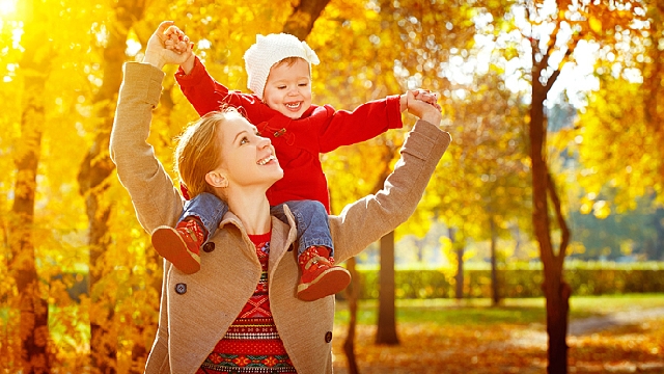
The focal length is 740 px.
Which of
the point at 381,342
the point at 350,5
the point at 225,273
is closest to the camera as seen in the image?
the point at 225,273

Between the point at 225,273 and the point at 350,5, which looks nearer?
the point at 225,273

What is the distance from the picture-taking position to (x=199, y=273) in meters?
2.31

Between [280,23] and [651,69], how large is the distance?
630cm

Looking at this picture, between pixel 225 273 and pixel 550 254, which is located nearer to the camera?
pixel 225 273

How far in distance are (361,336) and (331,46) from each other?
931 centimetres

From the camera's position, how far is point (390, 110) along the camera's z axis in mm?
2604

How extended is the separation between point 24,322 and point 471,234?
17.4 meters

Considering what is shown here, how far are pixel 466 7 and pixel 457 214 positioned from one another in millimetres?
11128

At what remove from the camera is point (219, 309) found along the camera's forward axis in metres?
2.26

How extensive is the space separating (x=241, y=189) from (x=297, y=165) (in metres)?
0.29

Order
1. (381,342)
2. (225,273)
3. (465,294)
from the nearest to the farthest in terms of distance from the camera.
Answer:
(225,273), (381,342), (465,294)

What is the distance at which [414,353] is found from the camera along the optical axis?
13438mm

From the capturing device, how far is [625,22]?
17.9 feet

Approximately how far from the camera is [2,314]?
21.6 ft

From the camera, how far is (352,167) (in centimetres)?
1250

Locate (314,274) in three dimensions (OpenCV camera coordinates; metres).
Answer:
(-0.05, 0.26, 2.23)

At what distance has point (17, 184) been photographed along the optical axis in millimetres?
6605

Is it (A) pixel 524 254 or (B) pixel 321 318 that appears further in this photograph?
(A) pixel 524 254

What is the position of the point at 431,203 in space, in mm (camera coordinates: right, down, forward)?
(2259, 367, 16938)

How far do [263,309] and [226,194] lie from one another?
1.29ft

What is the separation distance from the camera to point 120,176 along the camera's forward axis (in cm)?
227

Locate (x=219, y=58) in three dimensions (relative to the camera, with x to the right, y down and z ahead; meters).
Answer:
(-1.00, -1.14, 6.58)
